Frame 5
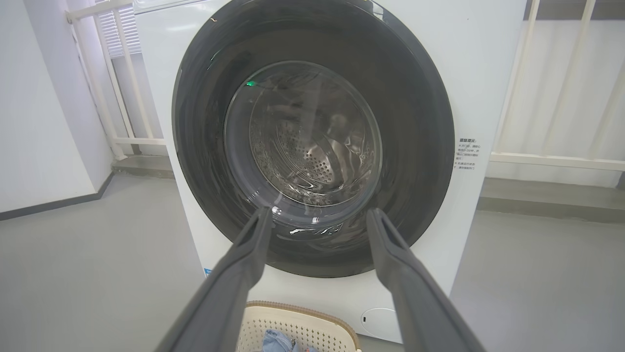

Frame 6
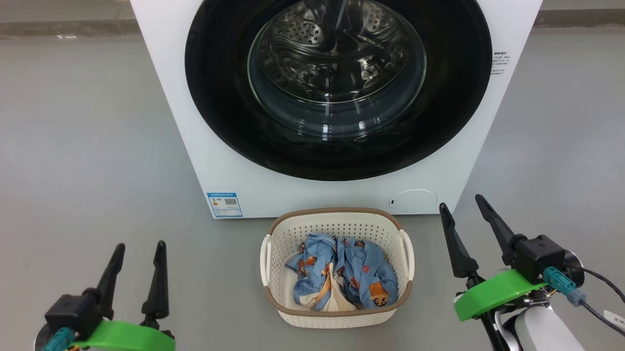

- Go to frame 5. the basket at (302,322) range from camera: 47.3cm
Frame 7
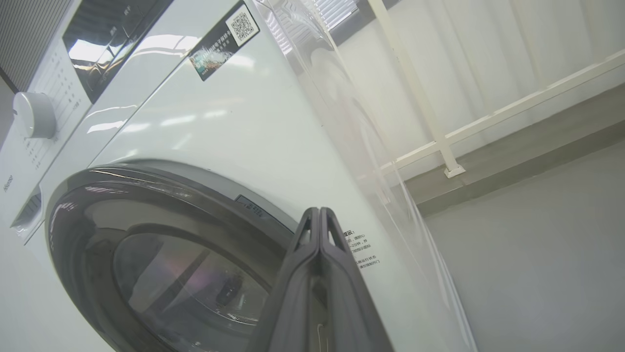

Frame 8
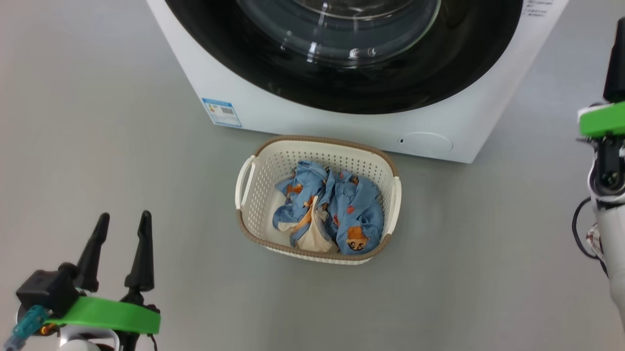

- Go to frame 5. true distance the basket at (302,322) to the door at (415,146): 39.8cm
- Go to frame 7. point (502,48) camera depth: 77.4cm
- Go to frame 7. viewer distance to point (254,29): 15.8cm
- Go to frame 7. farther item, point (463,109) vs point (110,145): point (463,109)
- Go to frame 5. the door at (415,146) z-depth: 31.0cm
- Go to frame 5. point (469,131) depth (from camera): 30.9cm
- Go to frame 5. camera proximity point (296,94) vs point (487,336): point (296,94)
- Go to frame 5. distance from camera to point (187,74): 36.9cm
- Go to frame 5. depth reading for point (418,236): 34.6cm
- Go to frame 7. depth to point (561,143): 80.3cm
